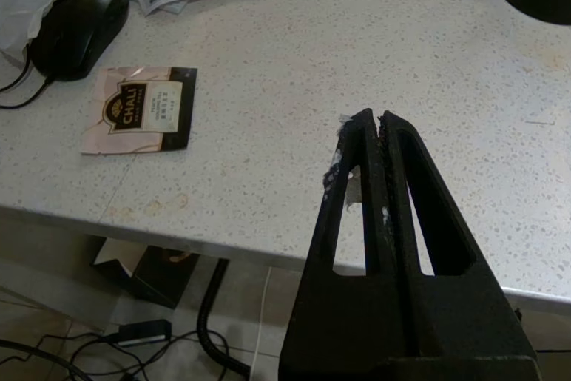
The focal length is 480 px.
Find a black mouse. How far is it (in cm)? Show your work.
Location: (83, 21)
Opposite edges: (49, 10), (103, 49)
Size in pixels = sqrt((103 - 49)^2 + (49 - 10)^2) = 67 px
Physical size ≈ 6.0 cm
Distance = focal length * physical size / size in pixels = 480 * 6.0 / 67 = 43.0 cm
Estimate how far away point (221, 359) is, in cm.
112.7
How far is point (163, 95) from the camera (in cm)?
41.8
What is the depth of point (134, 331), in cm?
115.5
